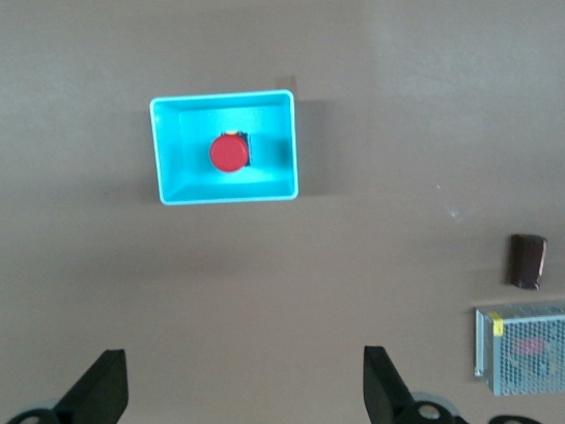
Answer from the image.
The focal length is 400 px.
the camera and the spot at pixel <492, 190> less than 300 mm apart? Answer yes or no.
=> no
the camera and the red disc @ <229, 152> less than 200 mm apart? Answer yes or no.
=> no
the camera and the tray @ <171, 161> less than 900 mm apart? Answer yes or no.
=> yes
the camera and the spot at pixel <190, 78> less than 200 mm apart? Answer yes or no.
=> no
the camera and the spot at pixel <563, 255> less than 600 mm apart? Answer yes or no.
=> yes
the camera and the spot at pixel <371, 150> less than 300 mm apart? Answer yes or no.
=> no
